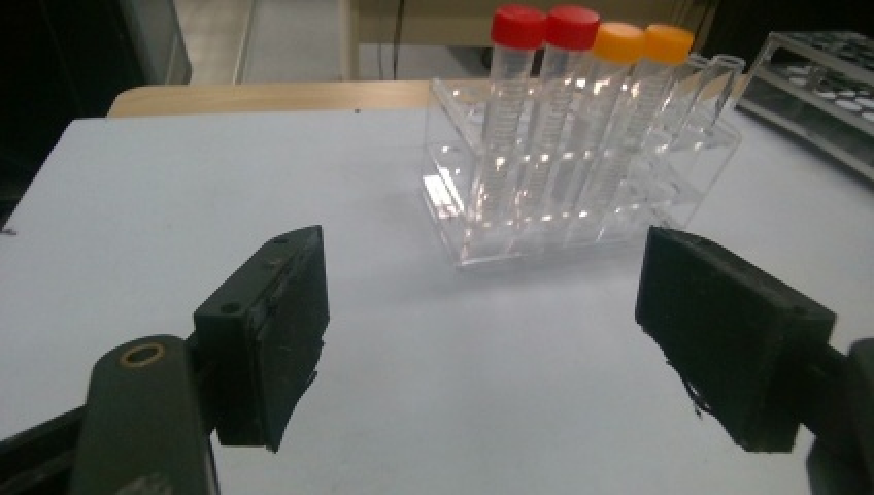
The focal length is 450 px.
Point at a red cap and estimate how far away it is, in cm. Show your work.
Pixel: (518, 21)
Endpoints: (492, 22), (543, 31)
Span in the image = sqrt((543 - 492)^2 + (31 - 22)^2) = 52 px
Real span ≈ 2.1 cm
Depth = focal length * real span / span in the image = 450 * 2.1 / 52 = 18.2 cm
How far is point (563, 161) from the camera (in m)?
0.221
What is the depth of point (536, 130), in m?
0.220
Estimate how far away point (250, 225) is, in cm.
25.5
